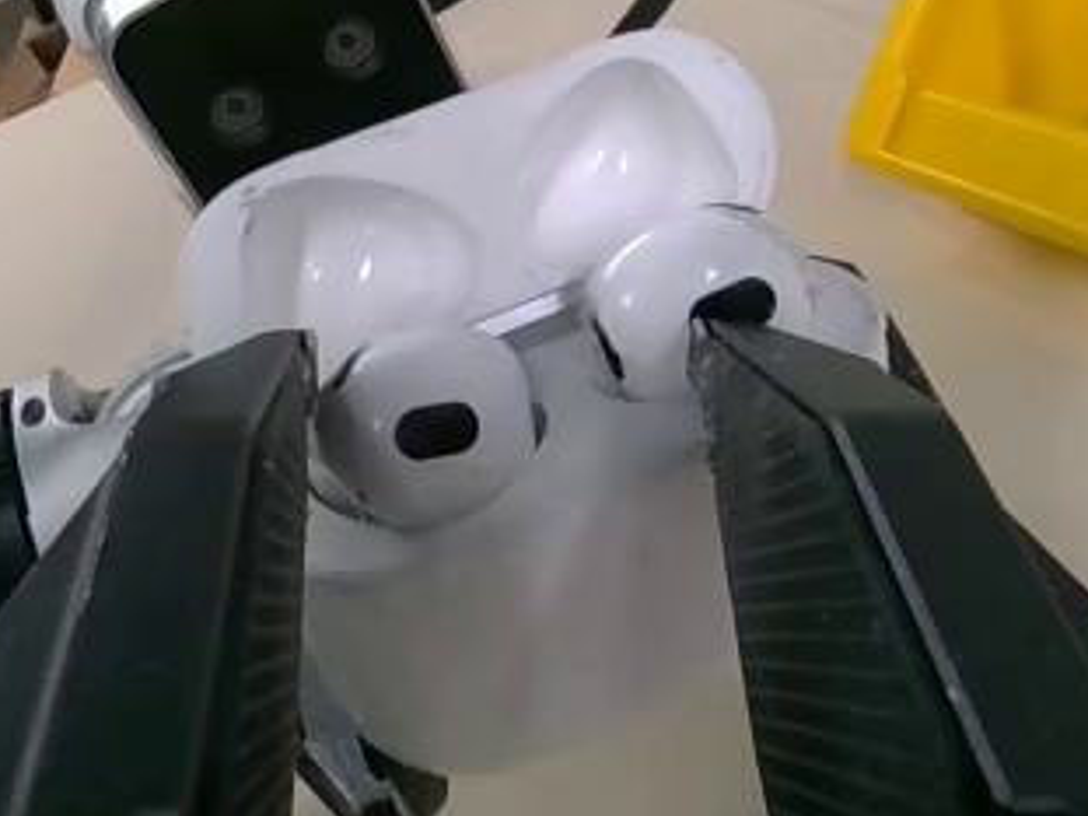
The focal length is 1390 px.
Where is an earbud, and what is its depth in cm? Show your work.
Position in the image: (425, 422)
Edge pixels: (426, 330), (426, 527)
Span in the image = 527 − 330 = 197 px
True span ≈ 1.7 cm
Depth = focal length × true span / span in the image = 1390 × 1.7 / 197 = 12.0 cm
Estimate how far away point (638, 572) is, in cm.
12.2
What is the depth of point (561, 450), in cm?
11.7
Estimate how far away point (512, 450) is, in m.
0.112
